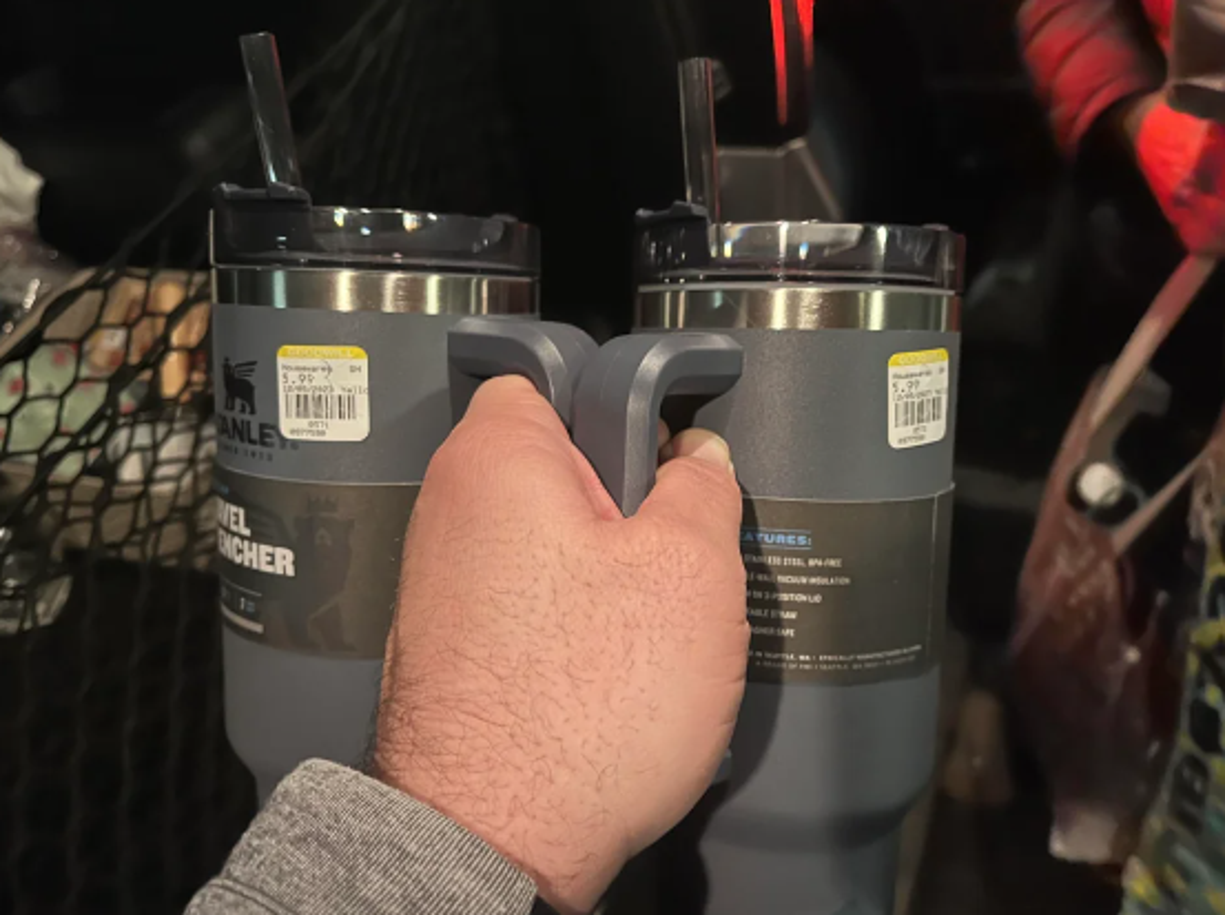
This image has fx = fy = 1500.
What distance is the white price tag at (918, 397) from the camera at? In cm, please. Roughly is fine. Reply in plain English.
Roughly 46 centimeters.
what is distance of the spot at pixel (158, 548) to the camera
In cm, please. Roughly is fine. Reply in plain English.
57 centimeters.
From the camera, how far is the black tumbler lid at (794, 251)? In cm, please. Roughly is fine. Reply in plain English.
About 46 centimeters.
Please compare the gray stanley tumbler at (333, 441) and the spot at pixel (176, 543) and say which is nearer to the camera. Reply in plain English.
Going with the gray stanley tumbler at (333, 441).
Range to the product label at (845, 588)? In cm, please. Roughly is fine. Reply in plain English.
It's roughly 46 centimeters from the lens.
